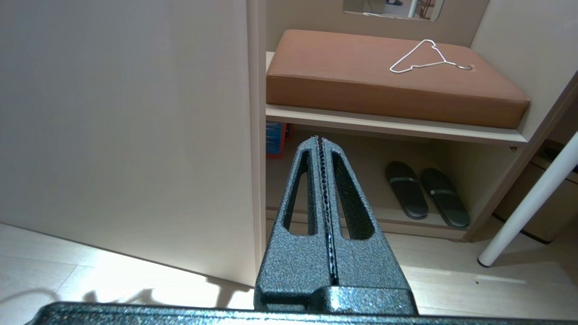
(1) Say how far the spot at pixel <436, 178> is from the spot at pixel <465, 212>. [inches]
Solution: About 6.5 inches
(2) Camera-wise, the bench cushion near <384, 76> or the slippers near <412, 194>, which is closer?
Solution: The bench cushion
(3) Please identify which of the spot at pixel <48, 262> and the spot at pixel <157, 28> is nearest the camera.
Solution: The spot at pixel <157, 28>
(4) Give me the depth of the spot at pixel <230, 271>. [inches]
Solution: About 31.8 inches
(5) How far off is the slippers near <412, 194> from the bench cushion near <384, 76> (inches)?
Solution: About 18.1 inches
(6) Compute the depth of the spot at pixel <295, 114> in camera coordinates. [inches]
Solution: About 30.2 inches
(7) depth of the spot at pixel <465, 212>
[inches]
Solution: About 37.6 inches
